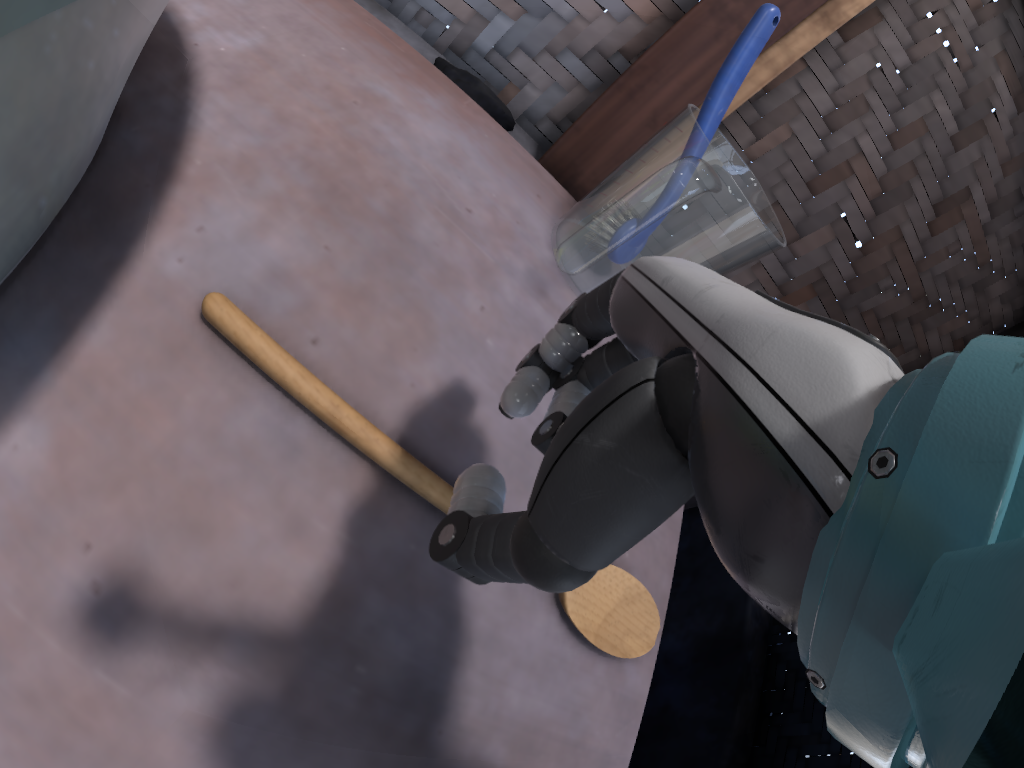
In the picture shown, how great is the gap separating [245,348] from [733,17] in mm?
436

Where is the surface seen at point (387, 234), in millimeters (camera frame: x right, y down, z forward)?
(-69, -83, 252)

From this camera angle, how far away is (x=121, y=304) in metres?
0.145

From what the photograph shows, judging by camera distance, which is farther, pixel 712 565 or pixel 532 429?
pixel 712 565

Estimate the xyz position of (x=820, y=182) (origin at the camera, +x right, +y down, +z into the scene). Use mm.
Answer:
(325, -212, 402)

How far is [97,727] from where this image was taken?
3.37 inches

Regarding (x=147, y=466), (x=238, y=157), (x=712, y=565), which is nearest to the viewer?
(x=147, y=466)

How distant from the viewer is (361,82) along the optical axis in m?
0.287

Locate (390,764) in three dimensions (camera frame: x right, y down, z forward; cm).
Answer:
(-4.9, 15.2, 14.6)

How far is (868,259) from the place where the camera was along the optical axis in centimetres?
43.4

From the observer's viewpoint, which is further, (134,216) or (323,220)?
(323,220)

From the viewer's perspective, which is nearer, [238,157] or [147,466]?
[147,466]

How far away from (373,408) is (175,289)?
0.339ft

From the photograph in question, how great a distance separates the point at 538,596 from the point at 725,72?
353 millimetres

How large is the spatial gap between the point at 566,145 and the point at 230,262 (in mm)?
359

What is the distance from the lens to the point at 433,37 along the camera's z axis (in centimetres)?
43.2

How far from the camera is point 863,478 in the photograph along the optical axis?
0.147 ft

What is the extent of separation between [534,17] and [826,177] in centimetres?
34.4

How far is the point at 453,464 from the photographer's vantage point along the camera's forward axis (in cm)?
22.6

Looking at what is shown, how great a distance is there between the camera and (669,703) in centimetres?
48.2

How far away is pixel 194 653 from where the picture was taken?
12.2 cm

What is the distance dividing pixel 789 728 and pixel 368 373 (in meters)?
0.591

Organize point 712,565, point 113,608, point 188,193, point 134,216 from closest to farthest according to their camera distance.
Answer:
1. point 113,608
2. point 134,216
3. point 188,193
4. point 712,565
